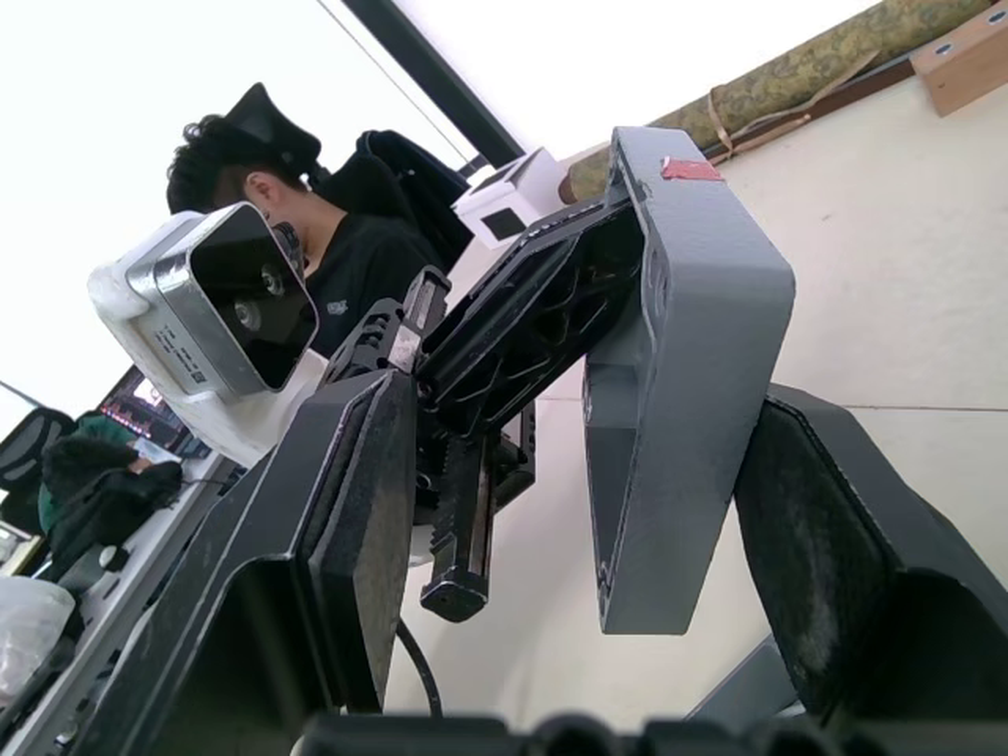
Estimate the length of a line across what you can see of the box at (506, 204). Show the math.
Real span ~ 13.0 cm
Opposite edges: (469, 228), (562, 168)
Span in the image = sqrt((562 - 469)**2 + (228 - 168)**2) = 111 px
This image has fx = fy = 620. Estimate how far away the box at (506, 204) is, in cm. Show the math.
Depth = focal length * real span / span in the image = 620 * 13.0 / 111 = 72.6 cm
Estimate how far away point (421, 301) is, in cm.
19.1
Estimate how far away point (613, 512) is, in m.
0.10
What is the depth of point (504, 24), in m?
0.80
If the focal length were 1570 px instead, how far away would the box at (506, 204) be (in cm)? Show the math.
Depth = focal length * real span / span in the image = 1570 * 13.0 / 111 = 183.9 cm
